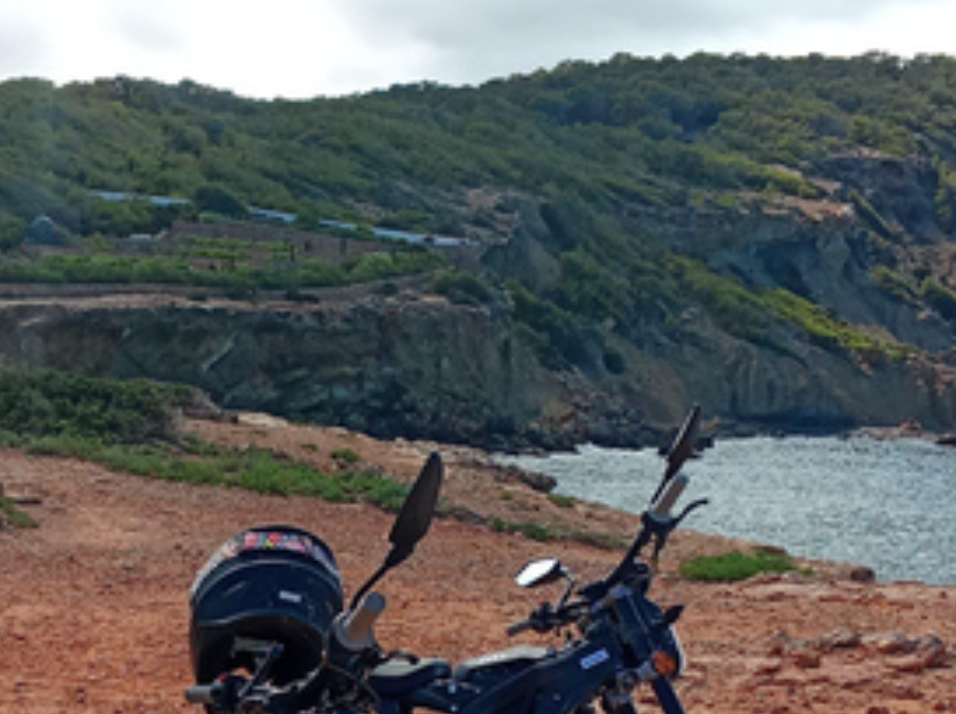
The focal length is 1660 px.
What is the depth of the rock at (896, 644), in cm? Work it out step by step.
Edges: (868, 642), (919, 642)
Real span ≈ 29.2 cm
Span in the image = 919 - 868 = 51 px
Depth = focal length · real span / span in the image = 1660 · 29.2 / 51 = 950.4 cm
